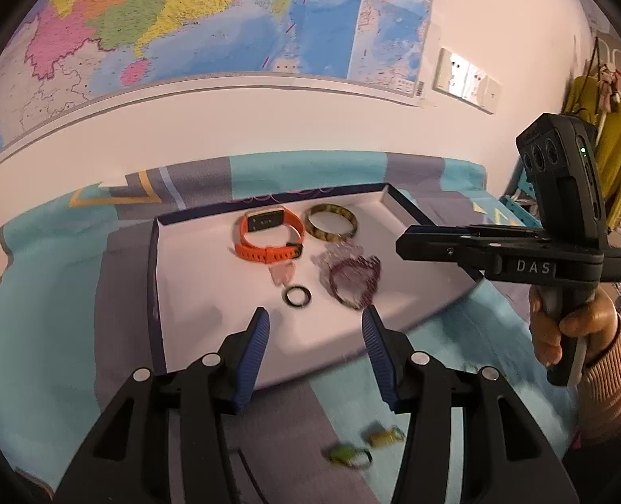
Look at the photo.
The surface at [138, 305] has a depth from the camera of 17.2 centimetres.
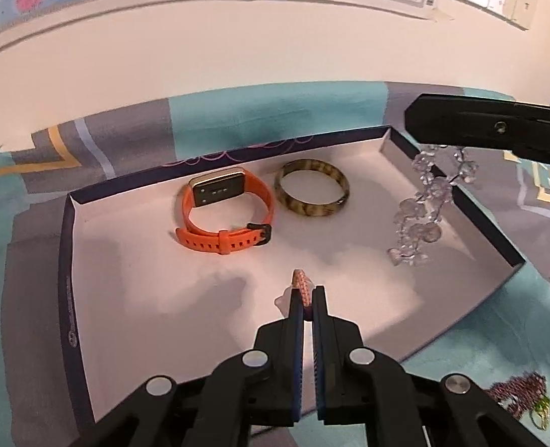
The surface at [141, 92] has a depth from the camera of 25.5 centimetres.
